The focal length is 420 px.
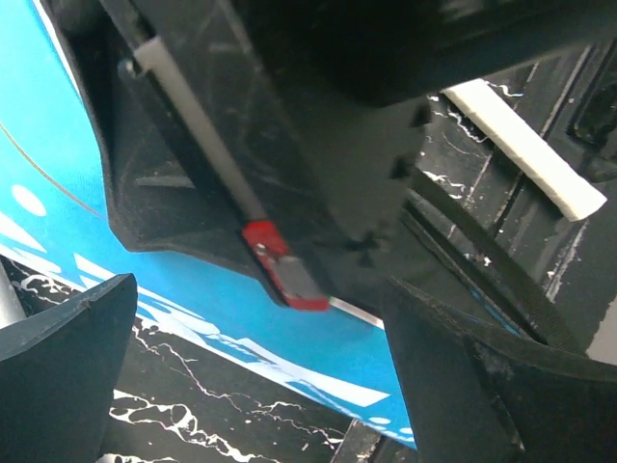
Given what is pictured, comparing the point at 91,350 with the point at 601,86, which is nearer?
the point at 91,350

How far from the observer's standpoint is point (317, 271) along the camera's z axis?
65 millimetres

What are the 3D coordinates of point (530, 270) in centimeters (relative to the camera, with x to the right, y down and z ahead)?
(19.2, 3.4, 38.3)

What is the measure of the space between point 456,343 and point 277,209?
0.194 feet

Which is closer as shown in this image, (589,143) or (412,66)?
(412,66)

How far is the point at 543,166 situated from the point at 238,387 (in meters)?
0.311

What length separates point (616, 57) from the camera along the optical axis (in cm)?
38.6

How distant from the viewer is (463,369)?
0.093m

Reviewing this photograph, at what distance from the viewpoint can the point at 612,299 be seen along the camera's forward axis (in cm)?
39.1

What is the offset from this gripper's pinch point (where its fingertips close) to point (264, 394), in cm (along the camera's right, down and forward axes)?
(-1.9, 12.1, 20.5)

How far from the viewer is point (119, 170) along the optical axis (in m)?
0.108

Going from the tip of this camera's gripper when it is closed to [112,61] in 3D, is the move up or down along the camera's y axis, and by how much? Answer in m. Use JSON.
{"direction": "up", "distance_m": 0.054}

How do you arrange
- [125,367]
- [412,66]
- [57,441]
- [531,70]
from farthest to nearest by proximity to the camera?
[531,70] → [125,367] → [57,441] → [412,66]

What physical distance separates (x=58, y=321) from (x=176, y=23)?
0.259ft

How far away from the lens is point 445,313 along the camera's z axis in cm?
11.0

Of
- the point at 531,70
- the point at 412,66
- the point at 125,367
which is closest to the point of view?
the point at 412,66

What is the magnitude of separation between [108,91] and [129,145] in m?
0.015

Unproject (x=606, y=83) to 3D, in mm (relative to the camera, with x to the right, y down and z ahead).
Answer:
(254, -127, 386)

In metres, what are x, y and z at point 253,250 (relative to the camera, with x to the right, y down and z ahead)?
(-0.009, 0.003, 0.070)

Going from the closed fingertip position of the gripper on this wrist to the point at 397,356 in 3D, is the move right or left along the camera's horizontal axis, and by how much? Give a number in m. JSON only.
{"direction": "right", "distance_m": 0.047}

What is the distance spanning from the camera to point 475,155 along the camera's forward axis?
1.225ft

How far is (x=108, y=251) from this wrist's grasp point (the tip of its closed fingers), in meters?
0.068

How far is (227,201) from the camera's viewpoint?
6.5 centimetres

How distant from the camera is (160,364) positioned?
34.1 cm

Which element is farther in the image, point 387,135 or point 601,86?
point 601,86

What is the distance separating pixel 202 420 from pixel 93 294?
0.274m
